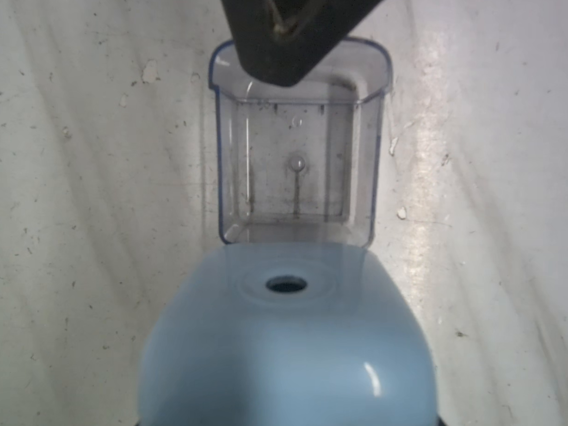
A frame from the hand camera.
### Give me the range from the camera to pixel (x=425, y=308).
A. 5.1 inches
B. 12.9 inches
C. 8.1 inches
A. 5.1 inches

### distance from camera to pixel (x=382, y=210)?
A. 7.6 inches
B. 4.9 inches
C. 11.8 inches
B. 4.9 inches

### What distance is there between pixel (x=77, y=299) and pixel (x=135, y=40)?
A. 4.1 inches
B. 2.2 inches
A. 4.1 inches

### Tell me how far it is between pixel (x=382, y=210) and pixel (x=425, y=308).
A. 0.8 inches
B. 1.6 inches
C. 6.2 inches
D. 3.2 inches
B. 1.6 inches

